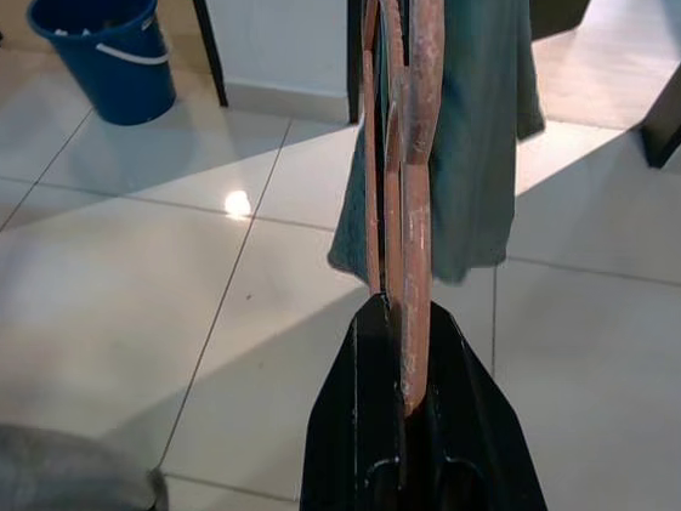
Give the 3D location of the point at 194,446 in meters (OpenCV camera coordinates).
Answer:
(-0.251, 0.329, 0.860)

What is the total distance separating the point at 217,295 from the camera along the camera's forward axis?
0.994m

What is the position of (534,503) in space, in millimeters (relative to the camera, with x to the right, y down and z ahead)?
(24, 31, 61)

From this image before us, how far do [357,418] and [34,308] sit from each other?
109.5cm

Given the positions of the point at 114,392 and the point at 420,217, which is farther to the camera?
the point at 114,392

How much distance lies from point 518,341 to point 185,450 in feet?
2.069

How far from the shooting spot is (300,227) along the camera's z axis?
1064 millimetres

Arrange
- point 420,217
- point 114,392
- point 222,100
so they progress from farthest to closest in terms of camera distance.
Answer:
point 222,100 → point 114,392 → point 420,217

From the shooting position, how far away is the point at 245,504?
0.817m

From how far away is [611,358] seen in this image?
890mm

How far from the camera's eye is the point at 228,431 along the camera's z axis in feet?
2.855

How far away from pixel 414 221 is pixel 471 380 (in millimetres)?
25

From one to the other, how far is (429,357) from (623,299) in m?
1.024

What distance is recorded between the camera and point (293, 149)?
3.863 ft

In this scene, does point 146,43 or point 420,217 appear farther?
point 146,43

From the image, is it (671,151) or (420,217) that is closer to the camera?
(420,217)

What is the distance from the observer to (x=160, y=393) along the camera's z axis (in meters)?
0.898

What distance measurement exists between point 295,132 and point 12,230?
0.660 metres

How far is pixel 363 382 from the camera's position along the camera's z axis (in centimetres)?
6.8

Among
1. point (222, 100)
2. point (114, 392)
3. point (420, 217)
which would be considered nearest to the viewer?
point (420, 217)

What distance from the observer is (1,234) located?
1064 mm

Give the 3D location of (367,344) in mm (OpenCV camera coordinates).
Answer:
(4, 13, 75)

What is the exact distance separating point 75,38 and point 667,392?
4.346ft
